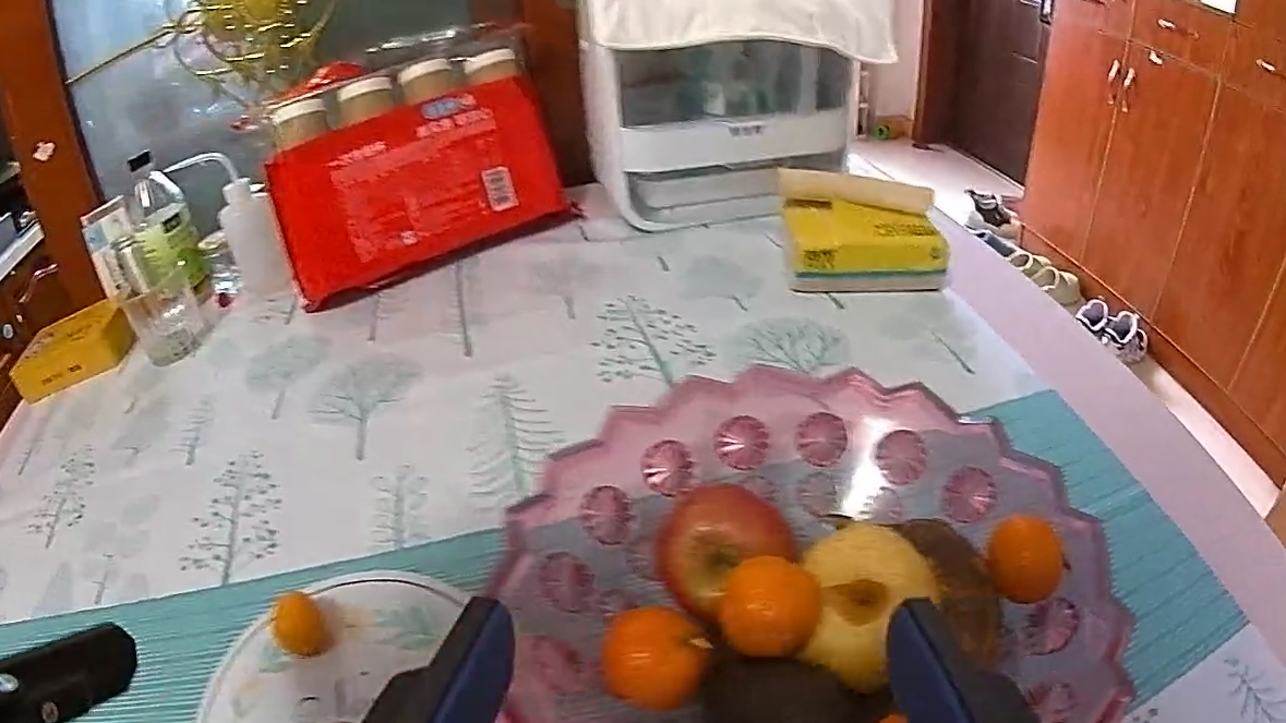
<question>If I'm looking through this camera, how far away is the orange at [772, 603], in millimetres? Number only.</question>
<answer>249</answer>
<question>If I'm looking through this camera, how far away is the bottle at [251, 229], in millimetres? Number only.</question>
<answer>567</answer>
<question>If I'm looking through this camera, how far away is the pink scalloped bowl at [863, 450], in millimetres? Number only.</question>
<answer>353</answer>
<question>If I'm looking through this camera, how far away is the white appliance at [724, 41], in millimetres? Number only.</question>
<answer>541</answer>
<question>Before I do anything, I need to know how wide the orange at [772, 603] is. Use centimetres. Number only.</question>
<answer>3.9</answer>
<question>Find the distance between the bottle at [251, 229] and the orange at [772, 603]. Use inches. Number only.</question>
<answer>25.9</answer>
